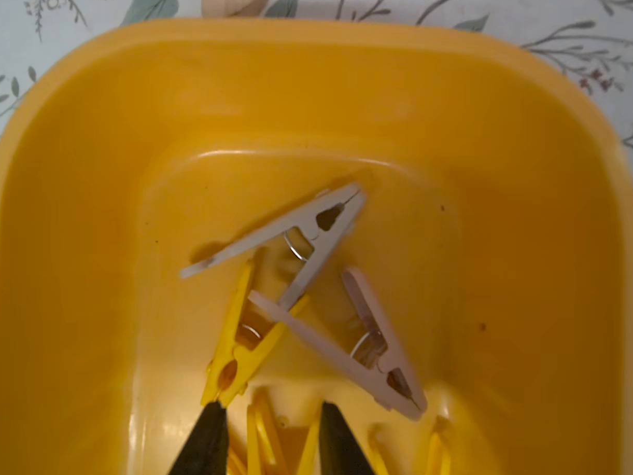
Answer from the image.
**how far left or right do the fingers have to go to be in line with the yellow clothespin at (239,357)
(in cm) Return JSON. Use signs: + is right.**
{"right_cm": -1.3}

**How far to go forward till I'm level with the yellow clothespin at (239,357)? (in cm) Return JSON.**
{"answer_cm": 3.8}

